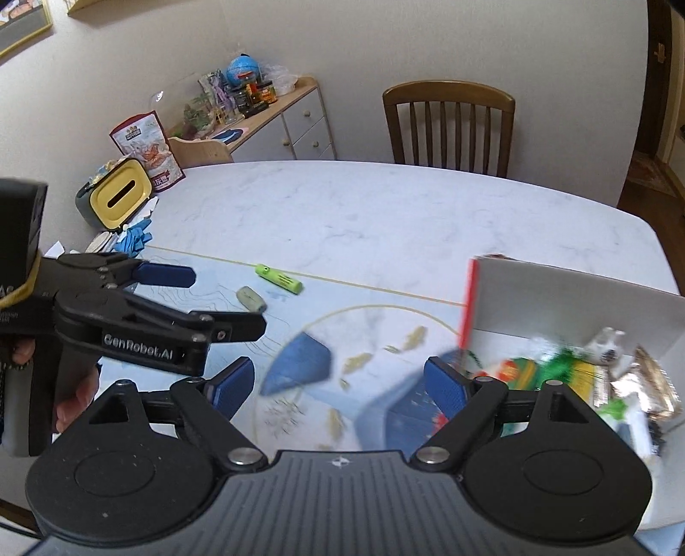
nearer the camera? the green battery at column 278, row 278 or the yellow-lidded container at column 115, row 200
the green battery
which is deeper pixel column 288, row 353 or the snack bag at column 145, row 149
the snack bag at column 145, row 149
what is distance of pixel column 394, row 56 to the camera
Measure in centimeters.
91.5 centimeters
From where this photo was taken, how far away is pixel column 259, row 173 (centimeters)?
68.6 centimeters
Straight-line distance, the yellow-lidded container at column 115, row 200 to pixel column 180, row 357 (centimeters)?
75.0 centimeters
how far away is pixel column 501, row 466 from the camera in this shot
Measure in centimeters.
4.9 centimeters
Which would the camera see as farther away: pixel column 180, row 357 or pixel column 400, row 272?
pixel column 400, row 272
